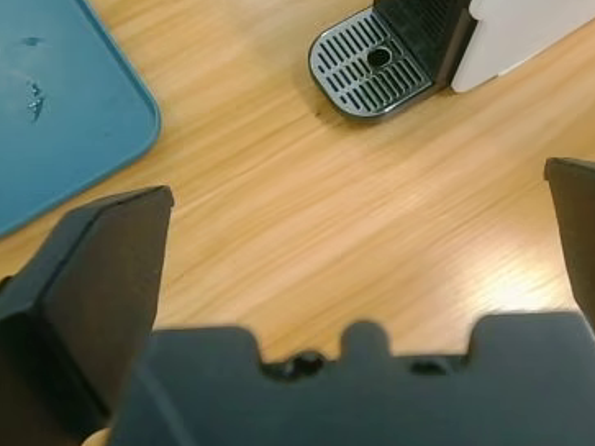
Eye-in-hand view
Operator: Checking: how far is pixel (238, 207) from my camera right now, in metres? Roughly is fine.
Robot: Close to 0.37 metres.
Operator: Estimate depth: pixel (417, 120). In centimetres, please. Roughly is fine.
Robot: Maybe 38 centimetres.
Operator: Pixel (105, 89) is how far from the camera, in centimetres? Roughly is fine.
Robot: 40 centimetres.
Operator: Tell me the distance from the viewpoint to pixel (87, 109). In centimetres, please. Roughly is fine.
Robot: 40 centimetres.
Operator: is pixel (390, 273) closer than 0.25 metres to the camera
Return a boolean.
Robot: false
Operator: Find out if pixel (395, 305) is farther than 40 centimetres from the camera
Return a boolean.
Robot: false
